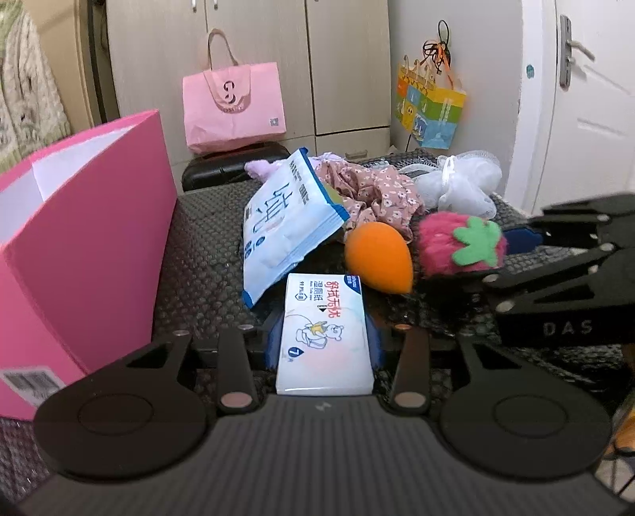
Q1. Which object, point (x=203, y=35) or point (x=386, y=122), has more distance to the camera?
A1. point (x=386, y=122)

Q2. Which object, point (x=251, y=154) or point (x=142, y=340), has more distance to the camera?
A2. point (x=251, y=154)

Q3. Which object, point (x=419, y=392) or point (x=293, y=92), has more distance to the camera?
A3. point (x=293, y=92)

